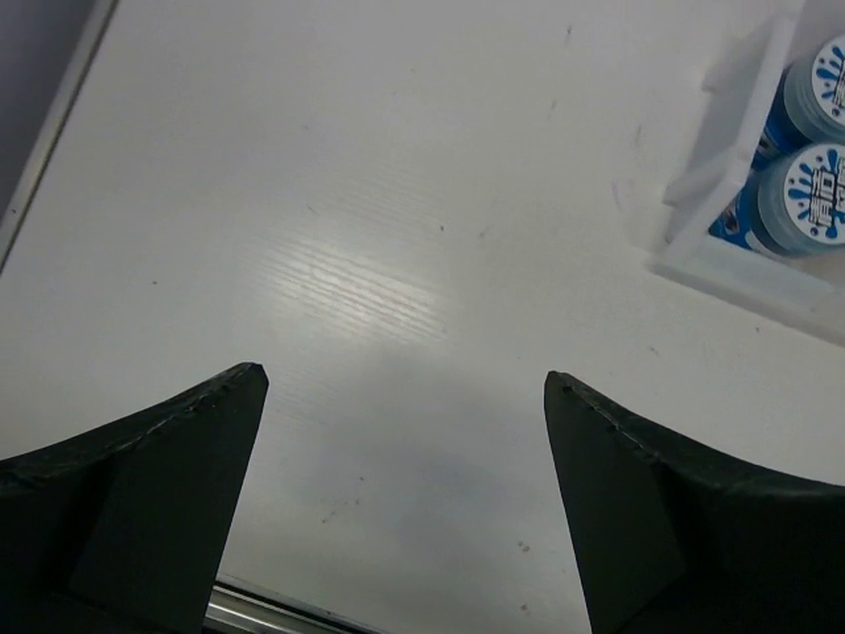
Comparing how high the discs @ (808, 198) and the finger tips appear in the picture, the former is higher.
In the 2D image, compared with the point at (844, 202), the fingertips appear lower.
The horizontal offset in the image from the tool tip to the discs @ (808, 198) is 22.4cm to the right.
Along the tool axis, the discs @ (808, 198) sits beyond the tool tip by 15.9cm.
